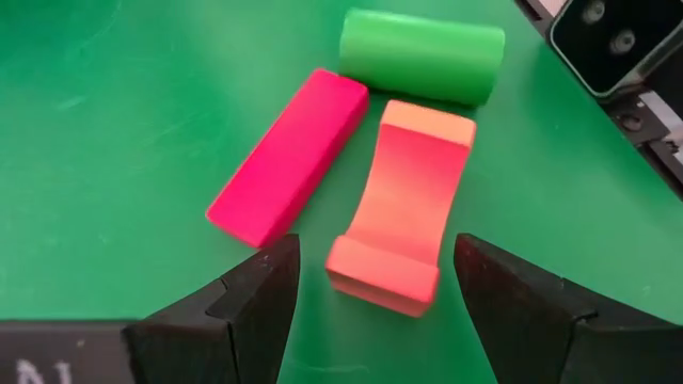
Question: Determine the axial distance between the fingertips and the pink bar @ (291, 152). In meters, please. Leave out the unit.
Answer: 0.026

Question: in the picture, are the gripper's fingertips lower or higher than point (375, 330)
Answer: higher

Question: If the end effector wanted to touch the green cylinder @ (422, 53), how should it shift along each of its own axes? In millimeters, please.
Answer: right 18 / up 61 / forward 39

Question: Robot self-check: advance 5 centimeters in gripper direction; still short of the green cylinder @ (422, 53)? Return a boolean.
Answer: false

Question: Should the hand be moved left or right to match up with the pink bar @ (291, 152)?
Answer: left

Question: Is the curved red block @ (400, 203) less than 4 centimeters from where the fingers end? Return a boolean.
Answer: true

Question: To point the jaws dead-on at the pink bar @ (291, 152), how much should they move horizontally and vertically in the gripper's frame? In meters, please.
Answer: left 0.029 / up 0.027

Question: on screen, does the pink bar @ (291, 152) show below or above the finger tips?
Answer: above

